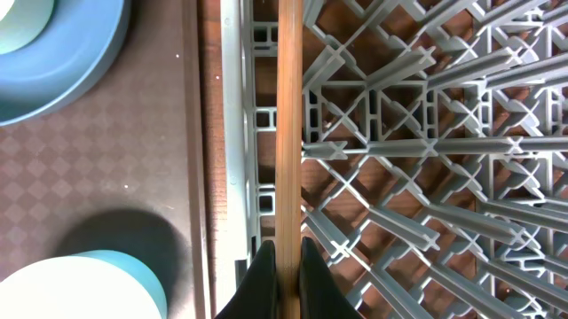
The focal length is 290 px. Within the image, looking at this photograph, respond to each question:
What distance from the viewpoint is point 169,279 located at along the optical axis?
0.783 feet

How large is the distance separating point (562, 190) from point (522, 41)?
139mm

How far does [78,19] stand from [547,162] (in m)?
0.411

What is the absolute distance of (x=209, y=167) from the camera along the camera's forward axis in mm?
239

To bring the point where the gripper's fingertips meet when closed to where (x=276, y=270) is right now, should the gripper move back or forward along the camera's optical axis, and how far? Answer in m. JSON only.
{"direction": "back", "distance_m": 0.019}

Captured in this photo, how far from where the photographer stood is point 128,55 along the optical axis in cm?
23.2

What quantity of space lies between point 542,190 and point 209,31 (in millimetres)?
323

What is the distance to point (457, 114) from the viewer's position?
9.66 inches

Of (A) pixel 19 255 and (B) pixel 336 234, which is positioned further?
(A) pixel 19 255

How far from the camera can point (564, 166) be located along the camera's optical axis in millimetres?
252

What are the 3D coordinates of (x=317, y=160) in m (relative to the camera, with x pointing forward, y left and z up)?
(0.247, -0.031, -0.002)

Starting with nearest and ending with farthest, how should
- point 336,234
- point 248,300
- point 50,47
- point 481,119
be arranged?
point 248,300 → point 336,234 → point 50,47 → point 481,119

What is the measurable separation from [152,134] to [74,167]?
0.218ft

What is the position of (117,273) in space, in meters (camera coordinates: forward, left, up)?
(0.189, 0.109, -0.077)

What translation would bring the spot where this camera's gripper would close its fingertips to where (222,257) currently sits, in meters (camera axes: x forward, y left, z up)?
(0.145, 0.049, -0.048)

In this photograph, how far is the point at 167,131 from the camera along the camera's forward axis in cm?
23.6

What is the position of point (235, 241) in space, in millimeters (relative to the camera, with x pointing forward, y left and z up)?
(146, 23, -42)

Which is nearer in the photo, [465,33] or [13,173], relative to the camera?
[13,173]

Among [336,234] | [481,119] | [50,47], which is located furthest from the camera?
[481,119]

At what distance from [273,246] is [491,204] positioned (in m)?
0.243

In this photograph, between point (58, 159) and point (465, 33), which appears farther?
point (465, 33)

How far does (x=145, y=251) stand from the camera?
236 millimetres

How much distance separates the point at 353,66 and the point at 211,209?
0.165 meters

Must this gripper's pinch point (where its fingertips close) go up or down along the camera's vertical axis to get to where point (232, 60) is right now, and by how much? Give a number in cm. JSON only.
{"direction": "up", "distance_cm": 8.4}

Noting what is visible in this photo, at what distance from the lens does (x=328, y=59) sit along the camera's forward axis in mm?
157

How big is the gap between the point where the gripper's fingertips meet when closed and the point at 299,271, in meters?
0.017

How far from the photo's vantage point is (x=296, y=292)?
74 mm
